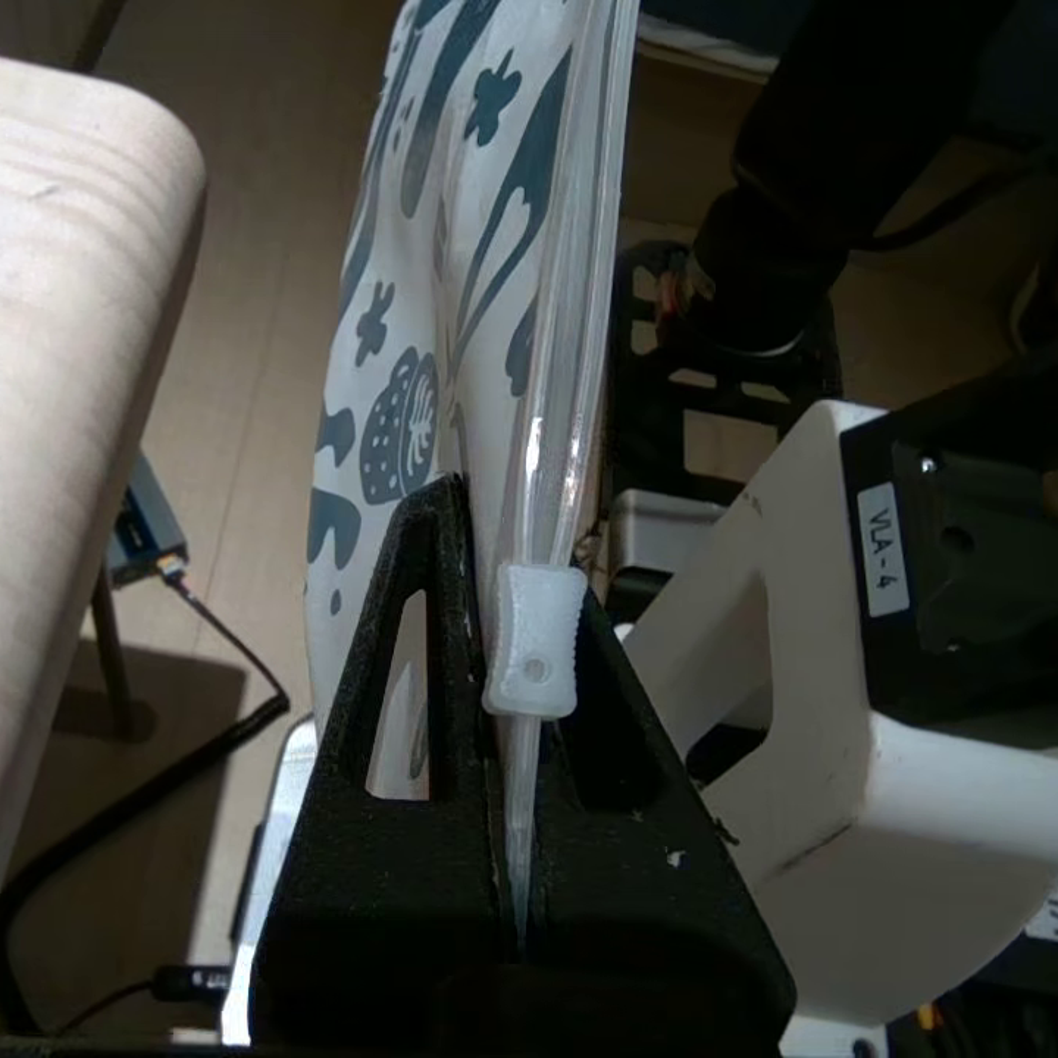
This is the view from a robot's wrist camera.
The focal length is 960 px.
How big is the small white slider at x=532, y=641 along its longest side?
Answer:
1.5 centimetres
